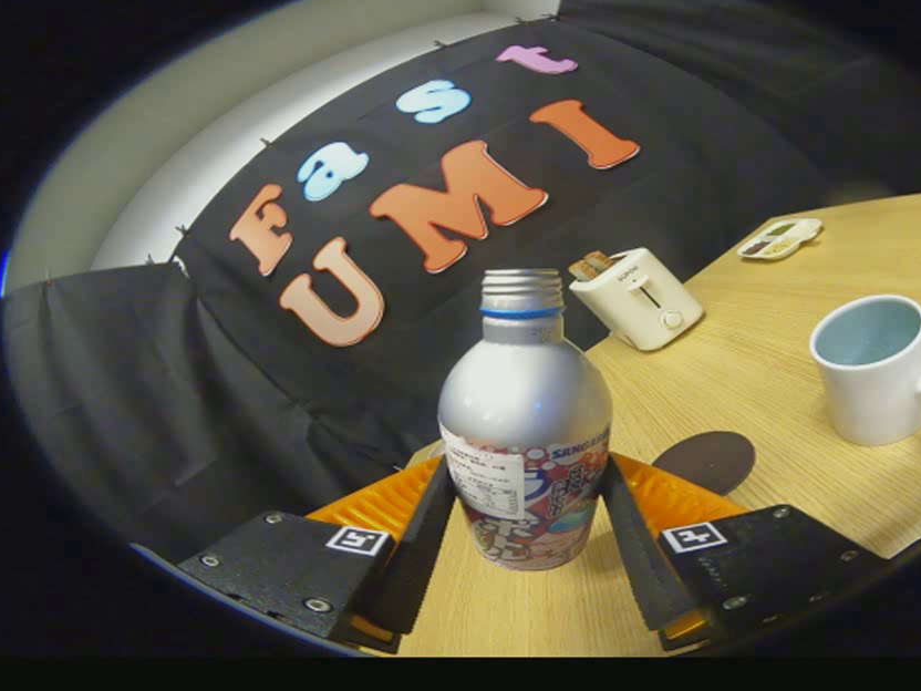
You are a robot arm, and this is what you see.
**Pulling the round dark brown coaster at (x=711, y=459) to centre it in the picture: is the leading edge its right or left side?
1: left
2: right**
1

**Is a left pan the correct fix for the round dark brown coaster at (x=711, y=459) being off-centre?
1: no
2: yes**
1

